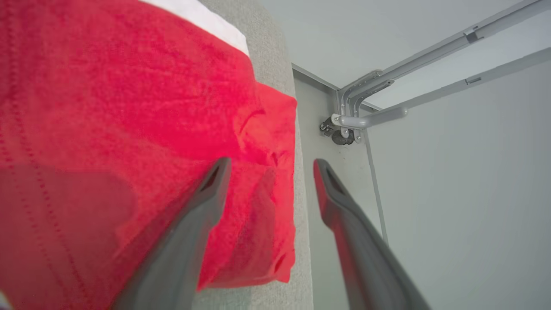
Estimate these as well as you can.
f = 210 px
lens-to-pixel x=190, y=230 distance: 6.4 centimeters
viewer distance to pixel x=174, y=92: 11.0 centimeters
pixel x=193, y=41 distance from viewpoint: 11.9 centimeters
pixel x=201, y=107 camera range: 11.6 centimeters
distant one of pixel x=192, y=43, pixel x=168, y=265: Pixel x=192, y=43
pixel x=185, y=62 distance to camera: 11.5 centimeters
